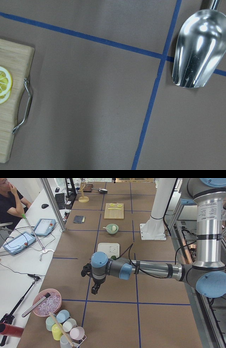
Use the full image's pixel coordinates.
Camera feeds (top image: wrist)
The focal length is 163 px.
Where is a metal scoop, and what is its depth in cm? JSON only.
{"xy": [198, 50], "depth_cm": 31.9}
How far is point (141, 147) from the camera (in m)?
0.352
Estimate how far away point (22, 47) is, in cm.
32.1
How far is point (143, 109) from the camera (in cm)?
34.8
